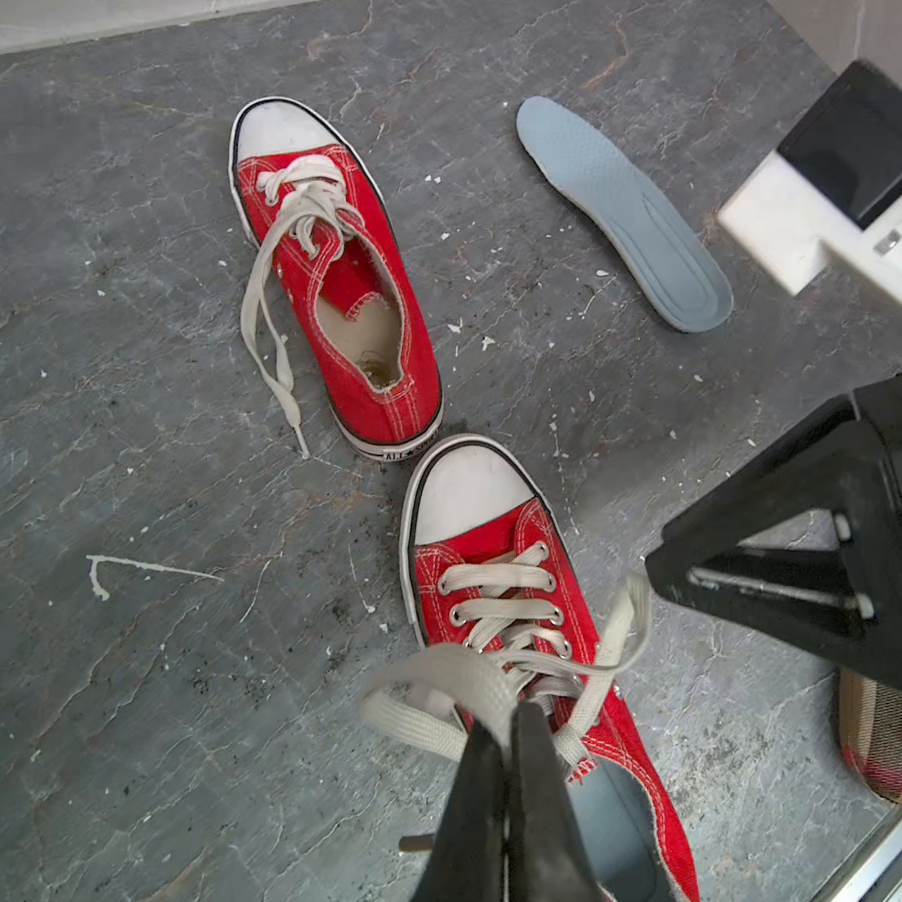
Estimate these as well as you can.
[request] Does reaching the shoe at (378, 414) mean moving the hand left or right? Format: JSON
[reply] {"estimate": "left"}
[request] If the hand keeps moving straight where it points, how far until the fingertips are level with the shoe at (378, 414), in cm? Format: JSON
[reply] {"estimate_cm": 19.2}
